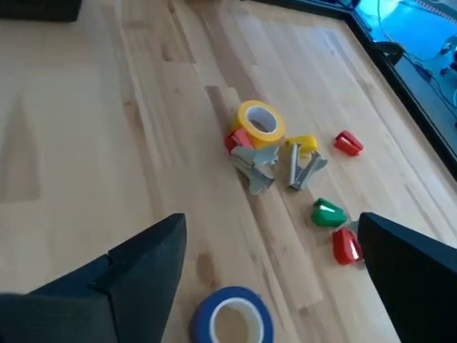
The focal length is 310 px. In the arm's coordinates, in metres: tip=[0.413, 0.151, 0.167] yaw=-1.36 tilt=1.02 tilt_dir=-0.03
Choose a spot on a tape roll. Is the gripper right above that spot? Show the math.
Tape roll: at (258, 118)
Spot straight below the gripper: (182, 314)
Offset right in the image: about 0.065 m
Offset up in the image: about 0.229 m
Image right, in the arm's axes = (cos(yaw), sin(yaw)) = (cos(-1.36), sin(-1.36)) = (0.209, -0.978)
Image up, in the arm's axes = (-sin(yaw), cos(yaw)) = (0.978, 0.209)
Move = offset right * image right + offset up * image up = 0.065 * (0.209, -0.978) + 0.229 * (0.978, 0.209) = (0.238, -0.016) m
Target = tip + move = (0.413, 0.151) + (0.238, -0.016) = (0.651, 0.135) m
Length of the move = sqrt(0.238^2 + (-0.016)^2) = 0.239 m
Lined up (within 0.02 m)? 0.239 >= 0.02, so no
